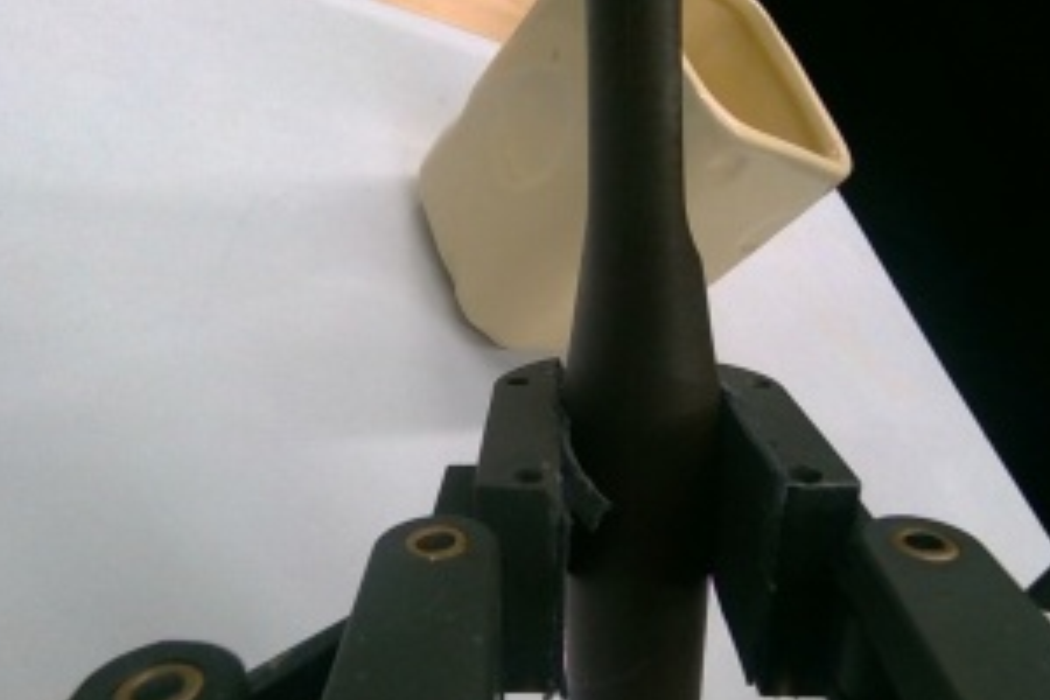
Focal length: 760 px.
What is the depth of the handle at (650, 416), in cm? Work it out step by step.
Physical size ≈ 1.8 cm
Opposite edges: (568, 416), (715, 416)
Size in pixels = 715 - 568 = 147 px
Distance = focal length · physical size / size in pixels = 760 · 1.8 / 147 = 9.3 cm
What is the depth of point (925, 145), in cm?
114.6
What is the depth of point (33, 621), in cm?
14.4
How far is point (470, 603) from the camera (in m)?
0.064
